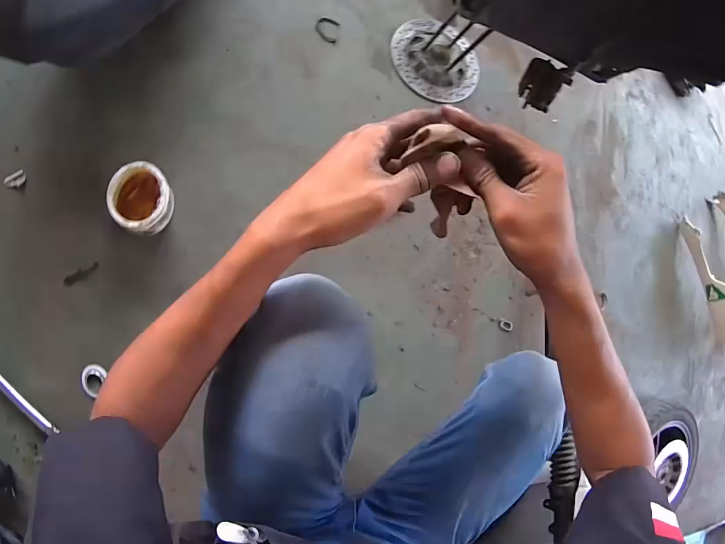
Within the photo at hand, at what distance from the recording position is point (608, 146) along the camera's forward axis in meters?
0.998

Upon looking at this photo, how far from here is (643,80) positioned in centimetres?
107.7

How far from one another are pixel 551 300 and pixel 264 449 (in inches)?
10.63

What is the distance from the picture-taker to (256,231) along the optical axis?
0.936 ft

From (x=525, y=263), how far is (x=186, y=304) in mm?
252

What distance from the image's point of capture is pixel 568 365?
1.098 ft

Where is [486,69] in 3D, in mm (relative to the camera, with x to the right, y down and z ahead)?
(277, -464, 869)

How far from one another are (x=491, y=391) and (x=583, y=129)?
0.817m

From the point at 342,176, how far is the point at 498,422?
38.6 centimetres

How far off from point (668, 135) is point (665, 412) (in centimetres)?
91.6

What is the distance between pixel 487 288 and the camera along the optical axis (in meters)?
0.841

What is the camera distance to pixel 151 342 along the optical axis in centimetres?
29.1

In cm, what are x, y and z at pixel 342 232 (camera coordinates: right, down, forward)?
(-1.3, -2.6, 27.8)

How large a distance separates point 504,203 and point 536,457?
384 millimetres

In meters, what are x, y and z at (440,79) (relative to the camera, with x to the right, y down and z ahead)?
(0.158, -0.409, 0.829)

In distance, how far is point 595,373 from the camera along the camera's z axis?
0.315 meters

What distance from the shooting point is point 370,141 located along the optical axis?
282 mm

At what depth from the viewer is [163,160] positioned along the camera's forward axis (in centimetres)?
67.3
